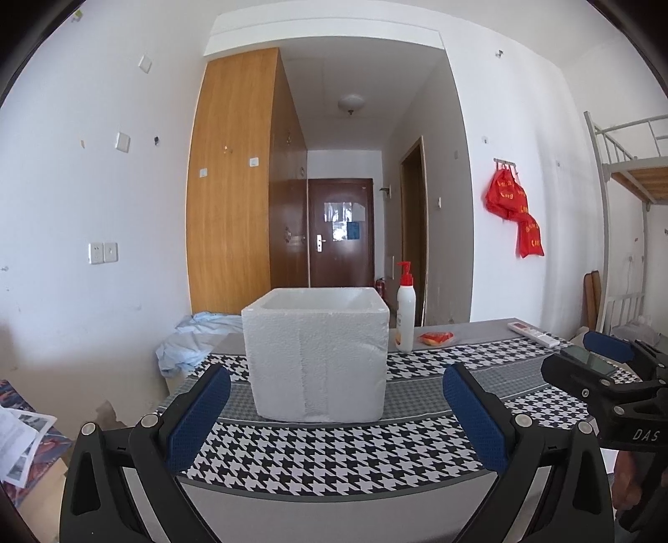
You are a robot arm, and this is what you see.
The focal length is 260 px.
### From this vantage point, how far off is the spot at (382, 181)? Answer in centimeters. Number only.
380.1

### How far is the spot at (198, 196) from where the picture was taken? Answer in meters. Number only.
1.419

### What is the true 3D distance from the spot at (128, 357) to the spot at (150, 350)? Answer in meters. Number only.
0.183

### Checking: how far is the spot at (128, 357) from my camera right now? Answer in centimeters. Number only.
88.4

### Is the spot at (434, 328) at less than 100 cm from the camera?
yep

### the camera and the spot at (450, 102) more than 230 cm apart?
nope

